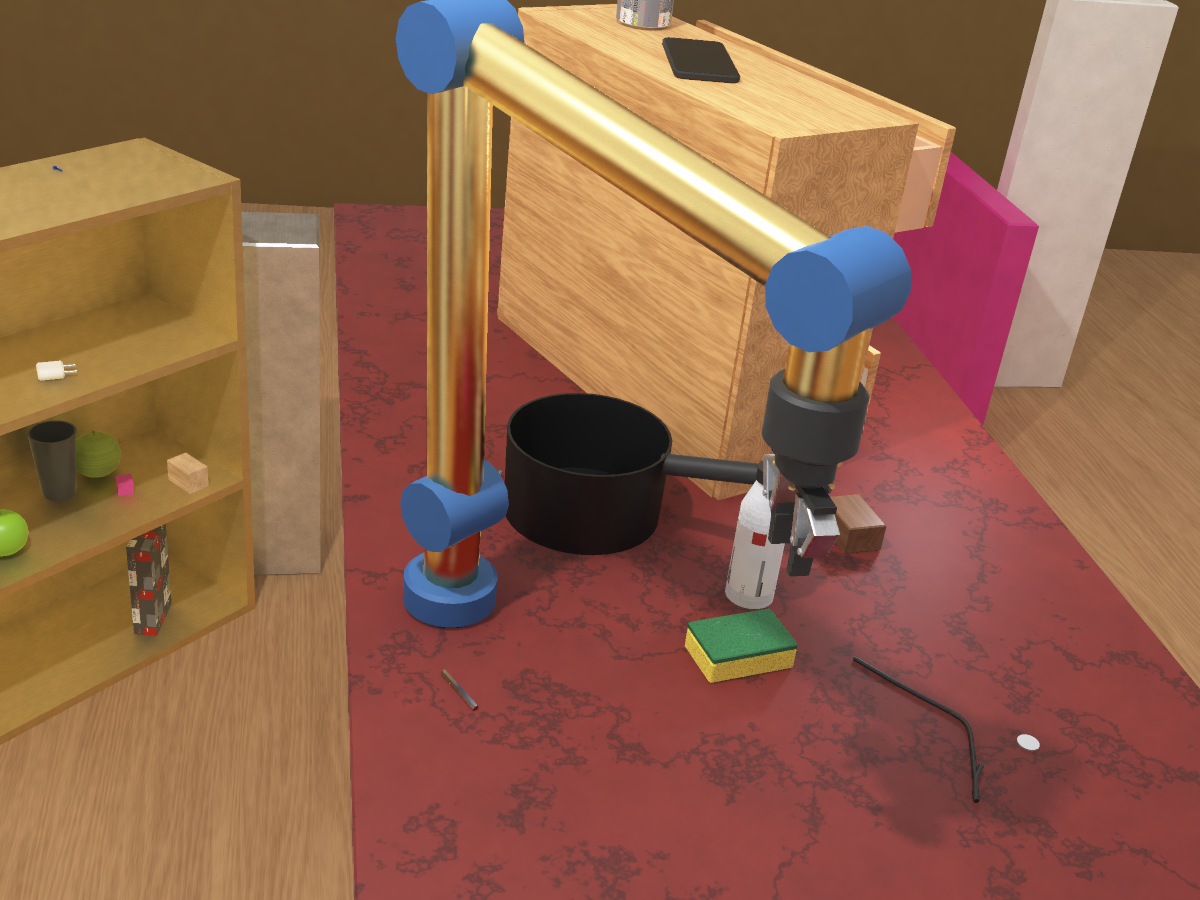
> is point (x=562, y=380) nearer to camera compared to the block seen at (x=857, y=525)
no
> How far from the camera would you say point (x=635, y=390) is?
around 5.1 ft
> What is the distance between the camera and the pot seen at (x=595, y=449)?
around 4.9 ft
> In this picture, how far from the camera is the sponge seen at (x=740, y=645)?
around 4.0 ft
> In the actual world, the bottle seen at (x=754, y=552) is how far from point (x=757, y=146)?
around 1.3 ft
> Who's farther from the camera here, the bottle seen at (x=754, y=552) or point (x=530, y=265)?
point (x=530, y=265)
